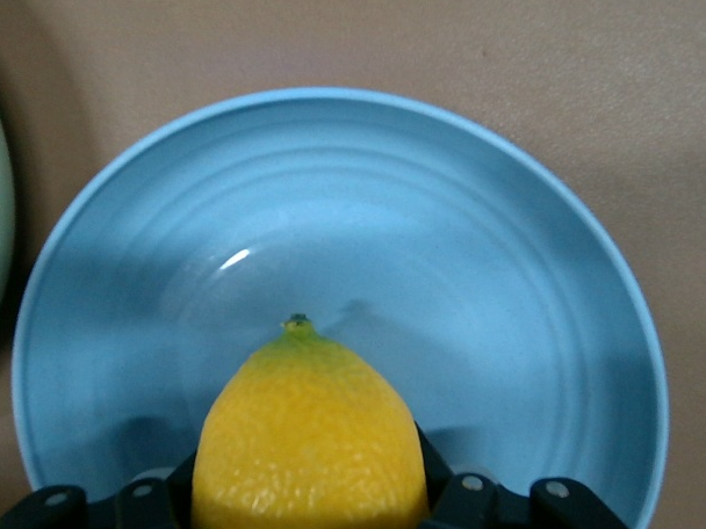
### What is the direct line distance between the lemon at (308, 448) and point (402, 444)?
around 0.9 inches

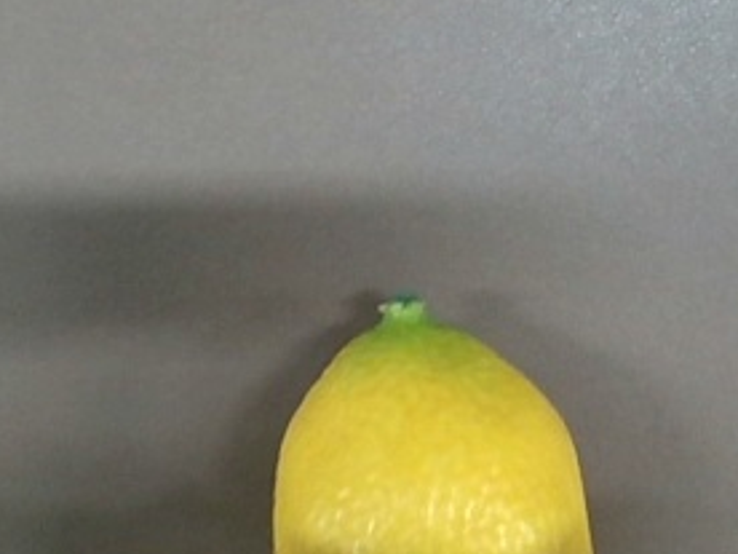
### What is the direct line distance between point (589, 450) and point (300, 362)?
around 2.5 inches

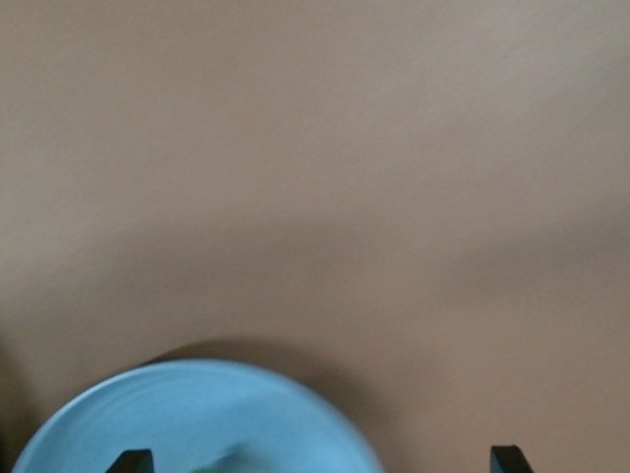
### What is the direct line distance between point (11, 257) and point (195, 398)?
around 4.8 inches

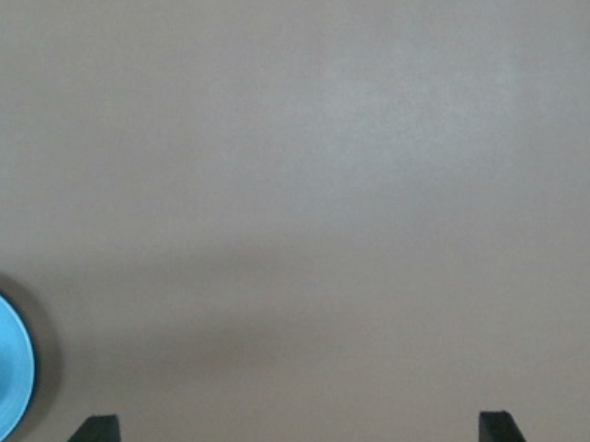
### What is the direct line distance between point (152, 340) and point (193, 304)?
around 2.2 inches

